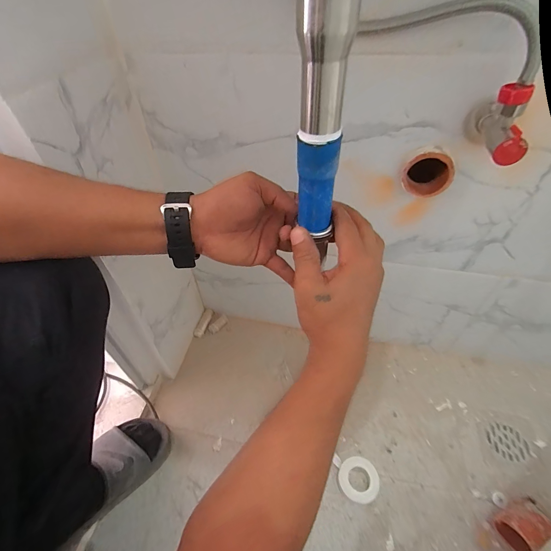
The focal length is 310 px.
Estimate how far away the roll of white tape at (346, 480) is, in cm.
52.9
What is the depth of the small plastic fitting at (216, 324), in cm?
75.8
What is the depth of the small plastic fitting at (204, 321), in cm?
75.8
